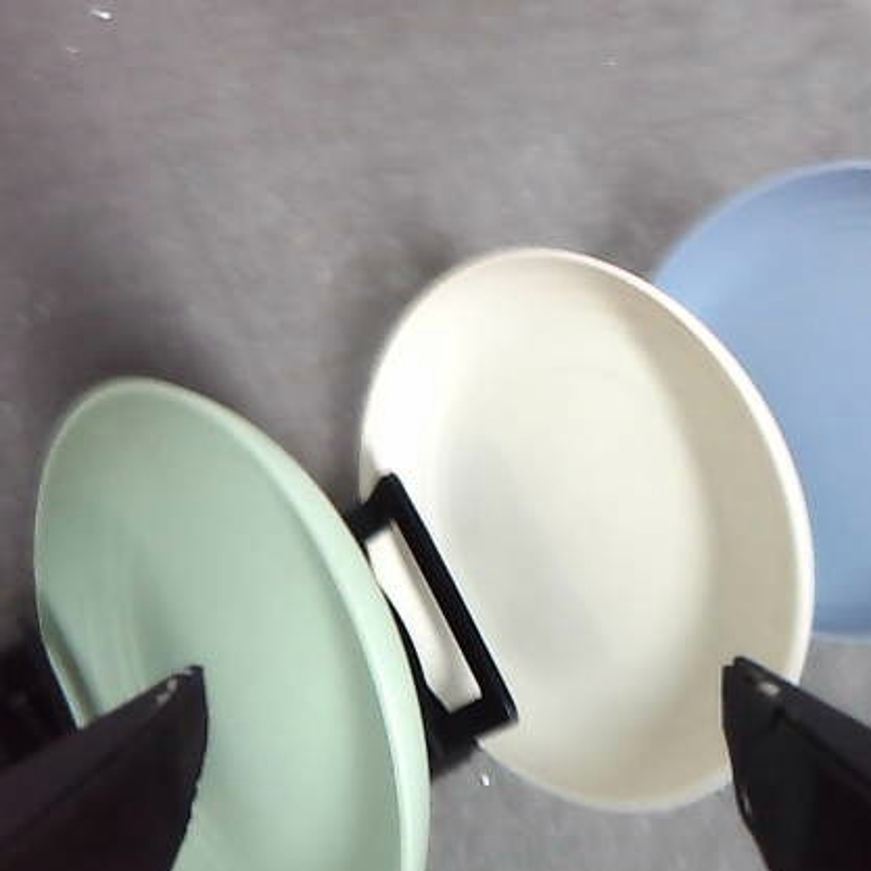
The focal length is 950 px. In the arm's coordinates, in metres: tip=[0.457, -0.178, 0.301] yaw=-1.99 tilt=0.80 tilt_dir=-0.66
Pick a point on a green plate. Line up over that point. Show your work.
Green plate: pixel (232, 677)
Going straight down, the gripper lands at: (338, 811)
Error right in the picture ≈ -0.034 m
Error up in the picture ≈ 0.043 m
Picture right, in the arm's axes = (cos(yaw), sin(yaw)) = (cos(-1.99), sin(-1.99)) = (-0.407, -0.913)
Picture up, in the arm's axes = (-sin(yaw), cos(yaw)) = (0.913, -0.407)
Move = error right * picture right + error up * picture up = -0.034 * (-0.407, -0.913) + 0.043 * (0.913, -0.407) = (0.053, 0.014) m
Goal = tip + move = (0.457, -0.178) + (0.053, 0.014) = (0.510, -0.164) m
Distance to move = sqrt(0.053^2 + 0.014^2) = 0.055 m
Lined up already (within 0.02 m)? 0.055 >= 0.02, so no
